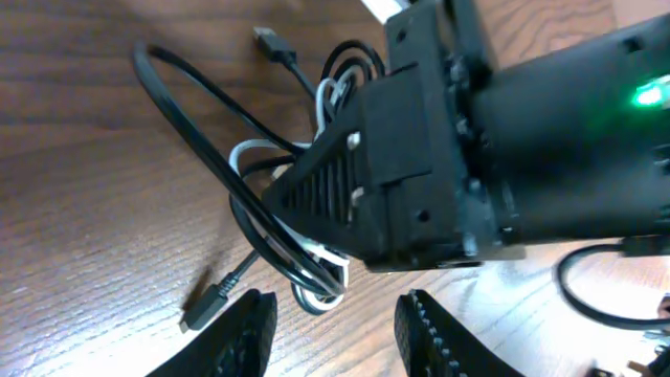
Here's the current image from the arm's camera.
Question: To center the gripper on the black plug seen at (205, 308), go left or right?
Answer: left

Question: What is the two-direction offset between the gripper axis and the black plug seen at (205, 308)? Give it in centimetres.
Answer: 6 left, then 6 down

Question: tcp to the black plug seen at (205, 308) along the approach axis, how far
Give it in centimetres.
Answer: 5

